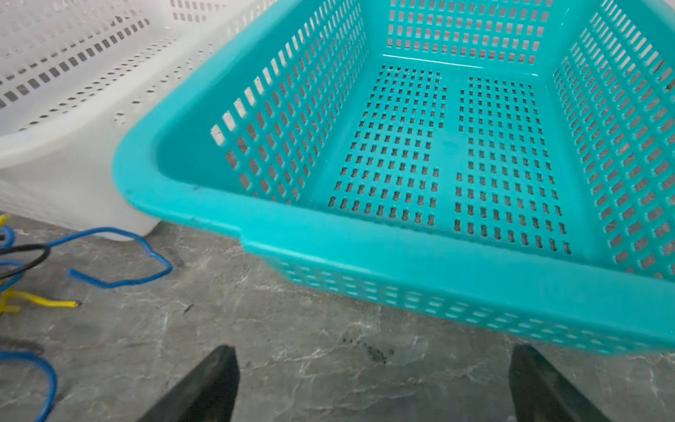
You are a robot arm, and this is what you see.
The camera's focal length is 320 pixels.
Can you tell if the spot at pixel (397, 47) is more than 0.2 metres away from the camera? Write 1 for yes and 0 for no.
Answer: 1
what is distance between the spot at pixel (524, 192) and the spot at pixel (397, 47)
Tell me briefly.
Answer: Somewhere around 0.220 metres.
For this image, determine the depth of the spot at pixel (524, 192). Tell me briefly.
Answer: 0.228 metres.
